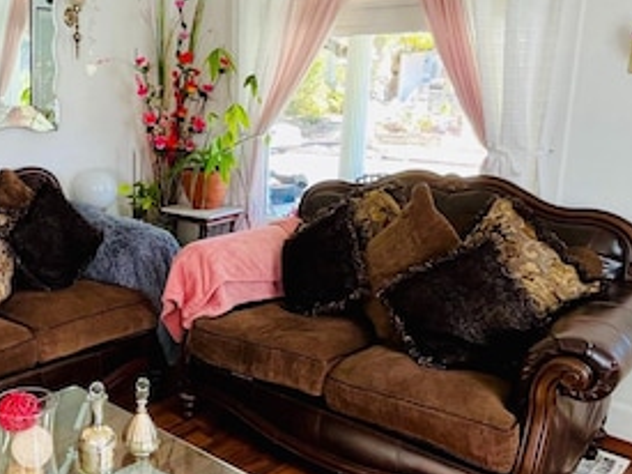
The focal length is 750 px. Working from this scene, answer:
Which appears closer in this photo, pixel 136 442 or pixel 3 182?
pixel 136 442

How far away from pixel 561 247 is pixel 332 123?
149 centimetres

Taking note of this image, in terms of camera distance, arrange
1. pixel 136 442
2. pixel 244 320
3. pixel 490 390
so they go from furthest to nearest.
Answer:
pixel 244 320
pixel 490 390
pixel 136 442

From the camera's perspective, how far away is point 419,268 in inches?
113

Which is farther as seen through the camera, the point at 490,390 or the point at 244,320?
the point at 244,320

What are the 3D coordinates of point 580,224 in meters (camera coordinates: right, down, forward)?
(1.01, -0.03, 3.27)

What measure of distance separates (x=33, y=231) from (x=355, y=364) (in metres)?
1.55

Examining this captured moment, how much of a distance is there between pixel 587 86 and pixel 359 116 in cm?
107

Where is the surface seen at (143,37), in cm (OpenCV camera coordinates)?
(-101, -116, 435)

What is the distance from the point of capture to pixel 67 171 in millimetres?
3999

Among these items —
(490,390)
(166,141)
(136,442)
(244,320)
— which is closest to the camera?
(136,442)

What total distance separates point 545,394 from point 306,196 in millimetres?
1710

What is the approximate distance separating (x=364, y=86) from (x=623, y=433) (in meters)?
1.97

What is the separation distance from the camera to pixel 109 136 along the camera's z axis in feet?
13.9

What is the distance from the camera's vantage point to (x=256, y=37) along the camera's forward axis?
13.4 feet

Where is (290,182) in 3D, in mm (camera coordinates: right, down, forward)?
(-162, -294, 4274)

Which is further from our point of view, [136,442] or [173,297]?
[173,297]

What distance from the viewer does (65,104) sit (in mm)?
3929

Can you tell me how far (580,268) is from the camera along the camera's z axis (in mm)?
3004

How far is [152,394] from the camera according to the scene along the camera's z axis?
11.2ft

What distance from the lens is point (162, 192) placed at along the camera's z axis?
429 cm

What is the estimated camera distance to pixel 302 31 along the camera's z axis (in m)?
3.93

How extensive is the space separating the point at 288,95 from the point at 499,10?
1.11 meters
